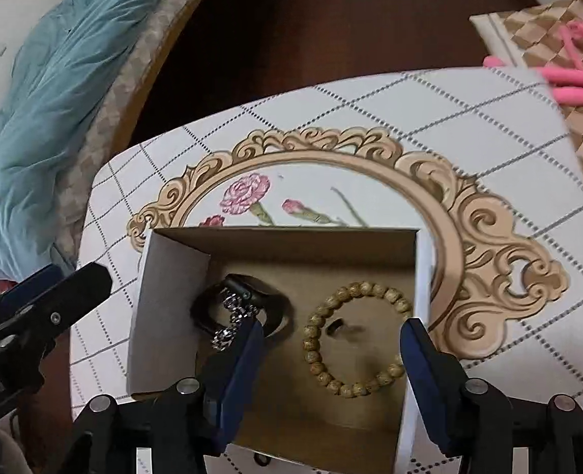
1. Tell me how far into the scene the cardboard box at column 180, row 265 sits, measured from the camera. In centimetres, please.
around 23.1 cm
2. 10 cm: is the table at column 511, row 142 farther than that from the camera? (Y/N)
Y
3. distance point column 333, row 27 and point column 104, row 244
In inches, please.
around 41.3 in
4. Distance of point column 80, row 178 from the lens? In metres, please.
around 0.487 m
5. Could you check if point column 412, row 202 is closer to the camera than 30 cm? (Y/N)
Y
